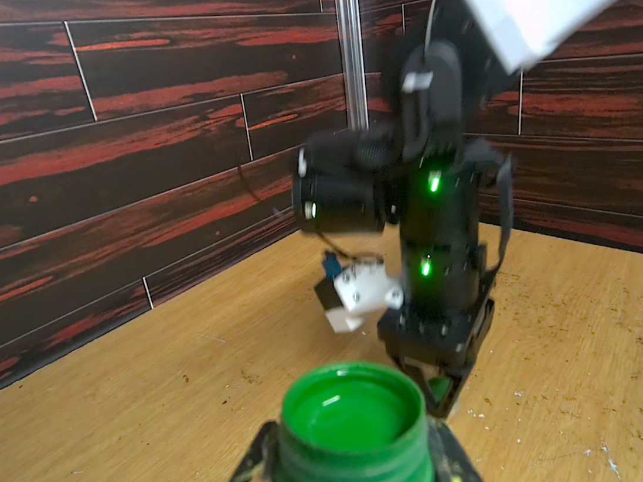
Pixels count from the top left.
Of pixel (517,12) and pixel (335,406), the one farther from the camera is pixel (517,12).
Going straight from pixel (335,406) to the paint jar at pixel (353,444) covers 0.7 centimetres.
Between pixel (128,31) and the paint jar at pixel (353,444), the one more in the foreground is the paint jar at pixel (353,444).
Of the two, pixel (147,375) and pixel (241,201), the one nearest the camera is pixel (147,375).
The distance between the lens and pixel (292,112) is 75.1 centimetres.
The range from the camera to pixel (119,429) is 42.2 centimetres.
As the crow flies, pixel (147,375) to pixel (241,201) is 31.9 centimetres.
